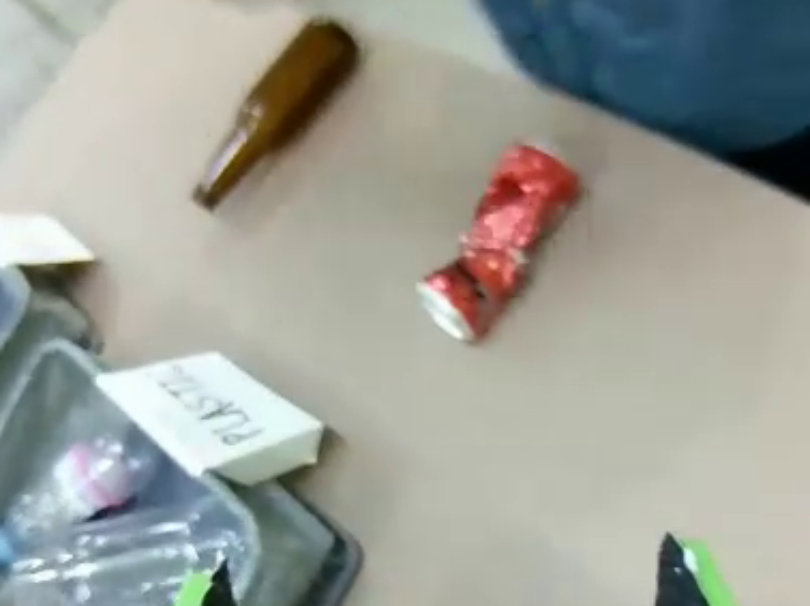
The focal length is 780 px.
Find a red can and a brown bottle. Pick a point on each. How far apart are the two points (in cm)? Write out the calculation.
Red can: at (532, 189), depth ≈ 48.6 cm
Brown bottle: at (318, 61), depth ≈ 61.9 cm
Gap in the image plane ≈ 22.0 cm
Depth gap = 61.9 − 48.6 = 13.3 cm
Straight-line distance = √(gap in the image plane² + depth gap²) = √(22.0² + 13.3²) = 25.7 cm
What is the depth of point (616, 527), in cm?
43.3
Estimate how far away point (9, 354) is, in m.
0.59
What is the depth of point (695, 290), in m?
0.46
